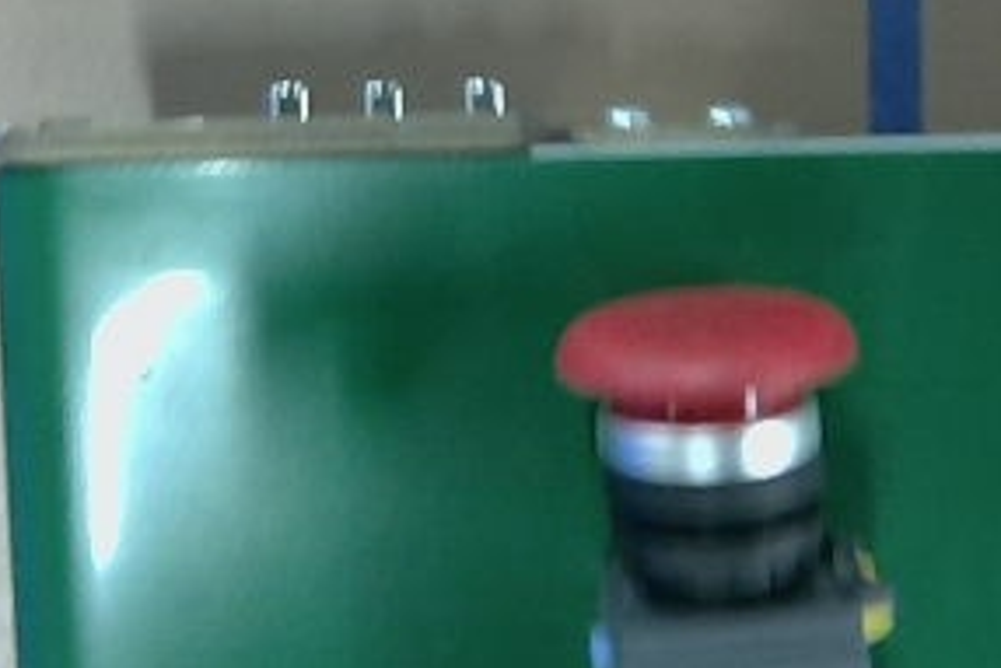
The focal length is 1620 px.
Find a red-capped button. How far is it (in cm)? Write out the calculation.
Pixel: (677, 354)
Edges: (558, 354), (855, 354)
Size in the image = 855 - 558 = 297 px
Real size ≈ 4.3 cm
Distance = focal length * real size / size in the image = 1620 * 4.3 / 297 = 23.5 cm
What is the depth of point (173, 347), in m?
0.23
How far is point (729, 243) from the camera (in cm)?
23.4
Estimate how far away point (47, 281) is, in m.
0.23
